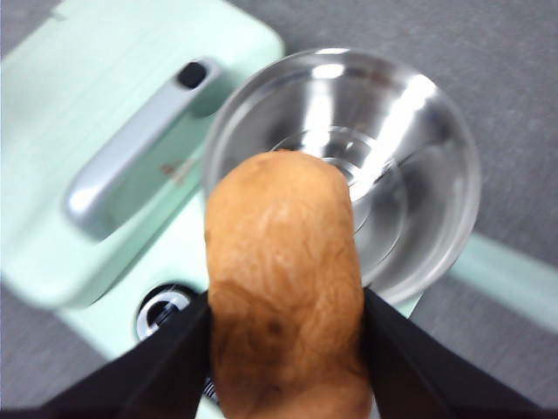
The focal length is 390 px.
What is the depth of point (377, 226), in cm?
25.8
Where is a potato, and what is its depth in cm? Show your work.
Position in the image: (284, 278)
Opposite edges: (208, 294), (360, 280)
Size in the image = sqrt((360 - 208)^2 + (294 - 280)^2) = 153 px
True size: about 4.1 cm
Depth = focal length * true size / size in the image = 390 * 4.1 / 153 = 10.5 cm
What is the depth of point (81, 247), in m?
0.253
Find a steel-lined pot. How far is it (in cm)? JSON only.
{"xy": [411, 174], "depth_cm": 26.0}
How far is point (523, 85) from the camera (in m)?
0.404
